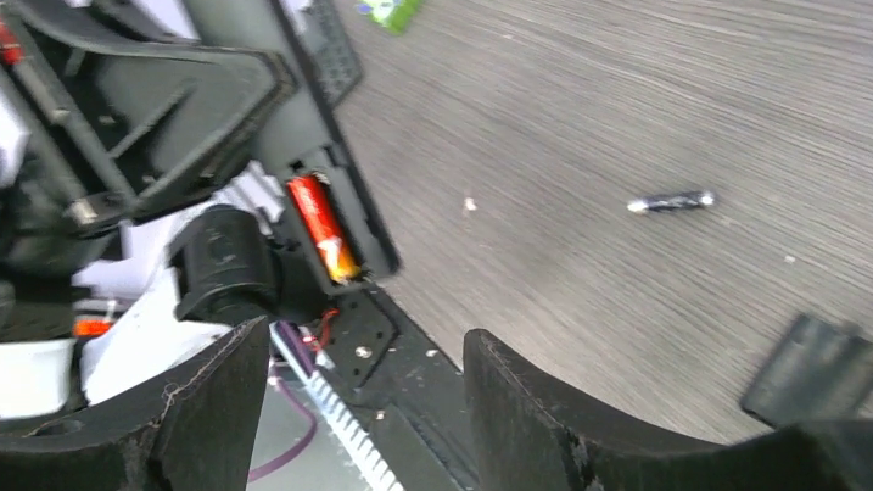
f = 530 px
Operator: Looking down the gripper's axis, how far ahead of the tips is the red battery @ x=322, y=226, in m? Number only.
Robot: 0.063
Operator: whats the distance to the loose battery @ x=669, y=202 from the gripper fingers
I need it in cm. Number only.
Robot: 23.3
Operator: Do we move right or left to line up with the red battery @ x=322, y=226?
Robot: left
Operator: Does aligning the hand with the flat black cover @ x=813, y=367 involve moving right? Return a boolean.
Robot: true
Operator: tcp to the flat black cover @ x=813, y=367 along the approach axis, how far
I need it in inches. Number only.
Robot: 1.8
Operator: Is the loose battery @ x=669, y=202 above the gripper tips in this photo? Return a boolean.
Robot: true
